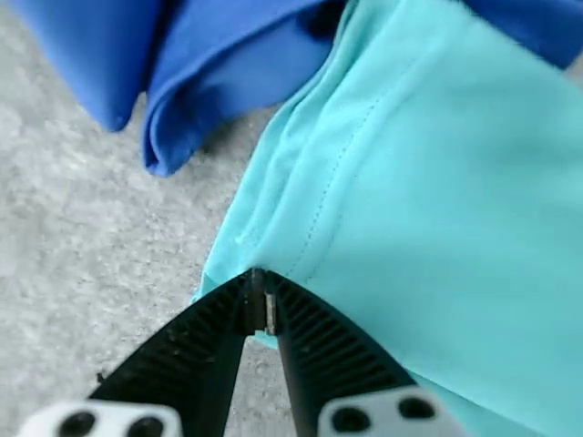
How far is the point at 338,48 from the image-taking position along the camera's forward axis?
11.4 cm

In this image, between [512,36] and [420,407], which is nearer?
[420,407]

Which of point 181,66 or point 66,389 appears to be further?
point 66,389

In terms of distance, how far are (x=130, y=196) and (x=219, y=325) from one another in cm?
6.2

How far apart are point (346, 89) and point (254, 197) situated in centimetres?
4.2

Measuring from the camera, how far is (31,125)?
13.5 cm

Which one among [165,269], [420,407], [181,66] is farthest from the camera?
[165,269]

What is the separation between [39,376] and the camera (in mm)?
165

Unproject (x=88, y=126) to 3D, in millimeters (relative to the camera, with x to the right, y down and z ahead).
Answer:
(-61, -28, 134)

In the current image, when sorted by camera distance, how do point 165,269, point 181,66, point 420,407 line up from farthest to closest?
point 165,269, point 181,66, point 420,407

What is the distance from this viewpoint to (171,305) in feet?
0.503

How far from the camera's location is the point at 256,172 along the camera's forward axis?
128mm

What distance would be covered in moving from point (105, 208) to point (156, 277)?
0.030 meters

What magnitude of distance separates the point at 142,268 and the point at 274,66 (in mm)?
84

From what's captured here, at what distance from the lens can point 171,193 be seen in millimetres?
140

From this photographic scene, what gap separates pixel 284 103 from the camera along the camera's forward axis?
123 millimetres

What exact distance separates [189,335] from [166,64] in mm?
69

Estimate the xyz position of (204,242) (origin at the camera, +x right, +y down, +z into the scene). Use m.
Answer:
(-0.026, 0.010, 0.145)

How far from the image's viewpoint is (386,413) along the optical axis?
73 mm

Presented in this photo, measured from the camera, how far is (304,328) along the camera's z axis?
0.335 feet

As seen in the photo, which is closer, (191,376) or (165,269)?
(191,376)

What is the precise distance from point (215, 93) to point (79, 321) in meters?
0.101

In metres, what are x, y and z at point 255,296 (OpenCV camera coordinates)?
(-0.007, 0.024, 0.119)
